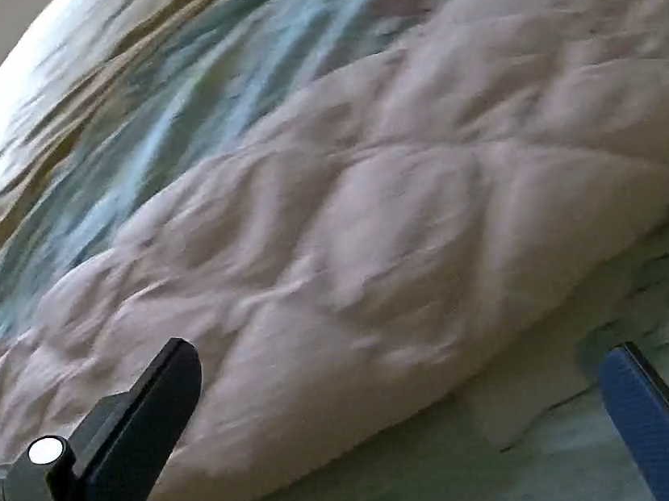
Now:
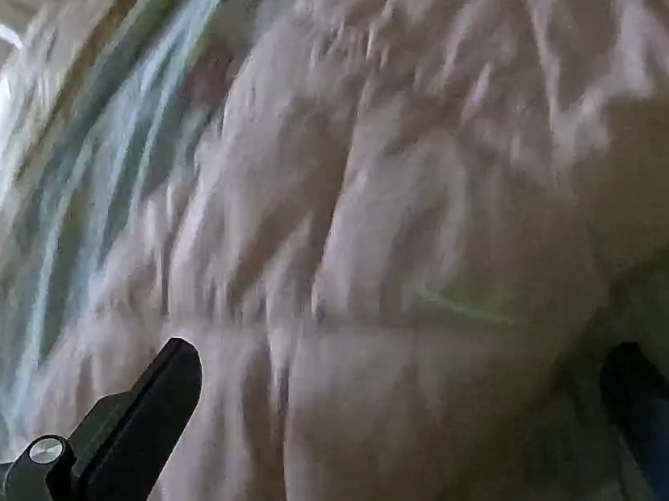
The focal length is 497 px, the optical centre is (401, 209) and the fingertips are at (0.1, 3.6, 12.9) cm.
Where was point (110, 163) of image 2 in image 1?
[273, 43]
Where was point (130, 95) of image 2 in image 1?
out of view
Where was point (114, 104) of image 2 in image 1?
out of view
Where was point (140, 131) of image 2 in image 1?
[325, 22]
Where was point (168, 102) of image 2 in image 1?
[360, 7]
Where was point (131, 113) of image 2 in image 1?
[304, 9]
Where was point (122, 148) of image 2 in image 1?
[299, 31]
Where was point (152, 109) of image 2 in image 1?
[335, 9]
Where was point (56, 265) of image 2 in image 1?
[182, 114]
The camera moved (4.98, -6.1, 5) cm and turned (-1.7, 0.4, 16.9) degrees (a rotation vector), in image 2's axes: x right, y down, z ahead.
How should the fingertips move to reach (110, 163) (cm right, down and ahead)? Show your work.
In image 1: (273, 43)
Lens distortion: too large to triangulate
Estimated depth: about 23.4 cm
Right of the camera: about -15.7 cm
Down from the camera: about -2.5 cm
From the fingertips = (right, down, depth) - fingertips = (-15.7, -2.5, 23.4) - (0.1, 3.6, 12.9) = (-15.8, -6.1, 10.5) cm
Between the fingers? no
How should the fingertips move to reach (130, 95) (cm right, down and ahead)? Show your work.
In image 1: out of view, so can't triangulate
Estimated depth: about 25.4 cm
Right of the camera: about -15.9 cm
Down from the camera: about -6.7 cm
From the fingertips = (right, down, depth) - fingertips = (-15.9, -6.7, 25.4) - (0.1, 3.6, 12.9) = (-16.0, -10.3, 12.5) cm
Between the fingers? no
